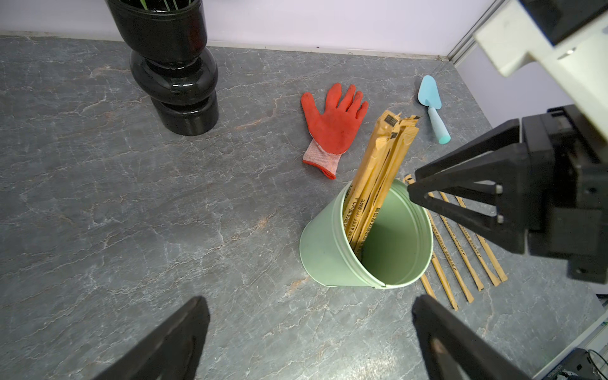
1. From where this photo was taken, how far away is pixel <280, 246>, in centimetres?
~33 centimetres
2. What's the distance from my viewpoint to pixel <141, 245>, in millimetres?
~279 millimetres
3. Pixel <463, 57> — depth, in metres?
~0.68 metres
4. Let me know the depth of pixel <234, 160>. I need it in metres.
~0.36 metres
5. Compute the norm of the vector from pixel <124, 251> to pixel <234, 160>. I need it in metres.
~0.18 metres
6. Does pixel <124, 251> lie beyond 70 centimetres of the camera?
no
